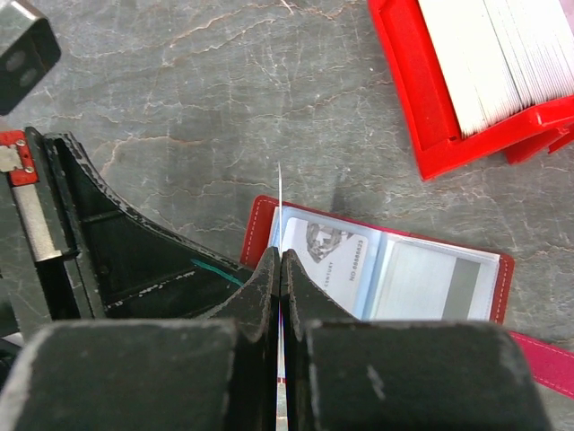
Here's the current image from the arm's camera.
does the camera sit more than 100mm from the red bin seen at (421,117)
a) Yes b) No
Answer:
a) Yes
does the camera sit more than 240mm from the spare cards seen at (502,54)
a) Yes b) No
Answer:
b) No
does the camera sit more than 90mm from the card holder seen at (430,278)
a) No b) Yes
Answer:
b) Yes
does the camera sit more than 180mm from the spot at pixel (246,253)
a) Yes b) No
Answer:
a) Yes
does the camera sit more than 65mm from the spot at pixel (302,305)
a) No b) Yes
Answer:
b) Yes
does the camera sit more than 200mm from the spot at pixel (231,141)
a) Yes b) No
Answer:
a) Yes
